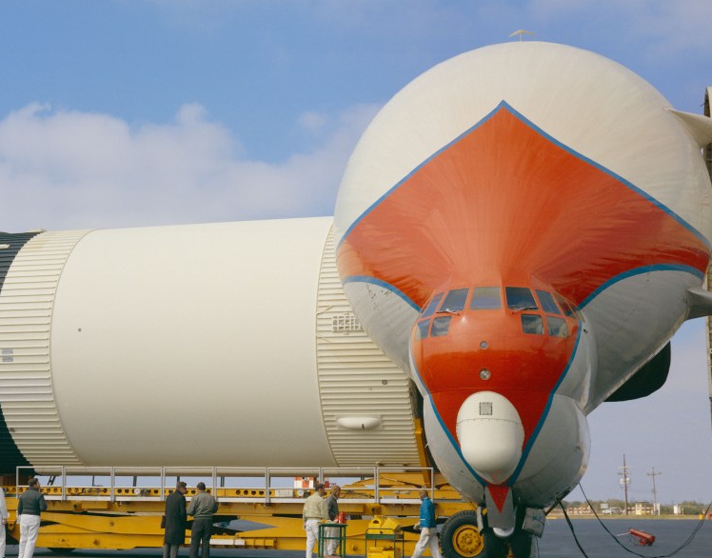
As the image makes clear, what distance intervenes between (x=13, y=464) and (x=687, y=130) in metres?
16.8

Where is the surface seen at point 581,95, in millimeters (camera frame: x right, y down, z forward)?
(3733, -3038, 17853)

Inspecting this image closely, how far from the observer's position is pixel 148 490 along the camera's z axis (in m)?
24.1

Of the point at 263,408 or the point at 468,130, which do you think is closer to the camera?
the point at 468,130

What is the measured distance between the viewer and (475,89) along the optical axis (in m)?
18.0

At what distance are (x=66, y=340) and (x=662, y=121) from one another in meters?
13.7

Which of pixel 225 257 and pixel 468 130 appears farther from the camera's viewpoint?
pixel 225 257

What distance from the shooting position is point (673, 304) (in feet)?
58.8

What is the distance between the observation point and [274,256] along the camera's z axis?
2346cm

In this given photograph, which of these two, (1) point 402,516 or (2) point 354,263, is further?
(1) point 402,516

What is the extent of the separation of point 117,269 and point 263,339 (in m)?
4.21

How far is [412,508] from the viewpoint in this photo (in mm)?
21968

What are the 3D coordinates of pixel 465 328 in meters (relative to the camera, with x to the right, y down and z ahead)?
(1.62, 0.74, 15.69)

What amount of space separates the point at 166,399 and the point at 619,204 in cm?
1116

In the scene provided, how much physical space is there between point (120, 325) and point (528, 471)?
442 inches

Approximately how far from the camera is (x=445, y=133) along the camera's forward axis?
17.7 m

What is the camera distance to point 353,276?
18.9m

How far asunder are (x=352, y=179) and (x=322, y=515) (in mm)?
6669

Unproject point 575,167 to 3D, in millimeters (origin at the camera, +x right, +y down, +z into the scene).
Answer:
(3493, -1779, 17091)

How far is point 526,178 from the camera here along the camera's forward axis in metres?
17.0

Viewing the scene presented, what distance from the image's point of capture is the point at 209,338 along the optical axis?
23022 millimetres
